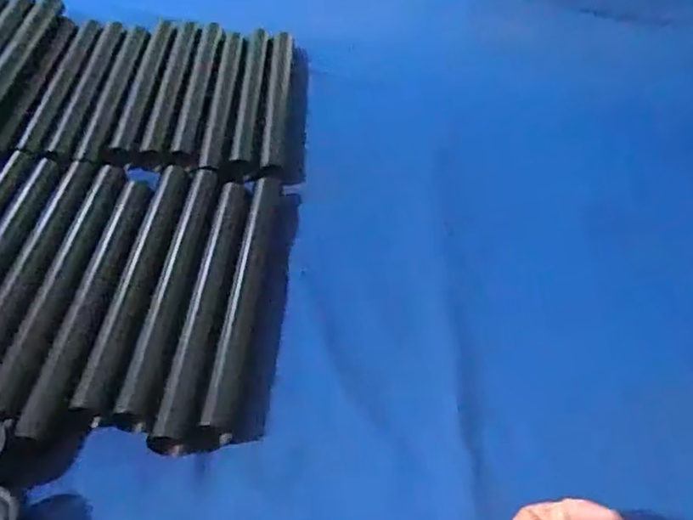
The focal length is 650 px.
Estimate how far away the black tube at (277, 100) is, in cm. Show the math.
Edges: (282, 32), (271, 167)
Physical span ≈ 13.1 cm
Apparent span = sqrt((282 - 271)^2 + (167 - 32)^2) = 135 px
Distance = focal length * physical span / apparent span = 650 * 13.1 / 135 = 63.1 cm
